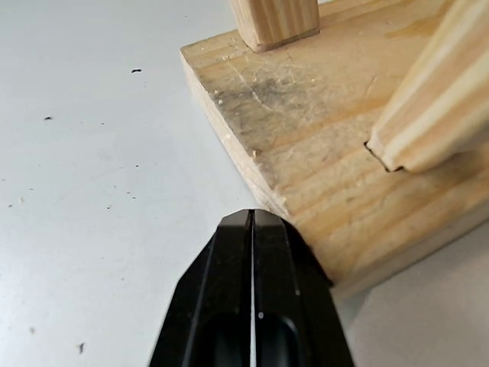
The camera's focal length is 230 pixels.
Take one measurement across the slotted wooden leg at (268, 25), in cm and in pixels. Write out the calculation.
Real size ~ 4.9 cm
Opposite edges: (238, 25), (318, 25)
Apparent size = 318 - 238 = 80 px
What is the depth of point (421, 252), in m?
0.08
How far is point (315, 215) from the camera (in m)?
0.08
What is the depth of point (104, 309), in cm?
9.4
